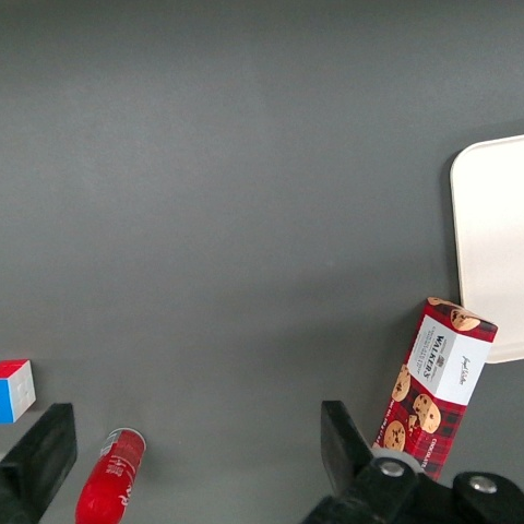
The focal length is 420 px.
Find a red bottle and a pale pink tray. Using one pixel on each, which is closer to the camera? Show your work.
Red bottle: at (109, 489), depth ~ 40.9 cm
Pale pink tray: at (517, 240), depth ~ 50.5 cm
Depths: 40.9 < 50.5
Closer: red bottle
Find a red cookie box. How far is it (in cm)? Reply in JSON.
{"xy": [436, 389], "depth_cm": 45.2}
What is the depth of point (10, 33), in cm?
46.3
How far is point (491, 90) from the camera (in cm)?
47.4
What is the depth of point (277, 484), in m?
0.550
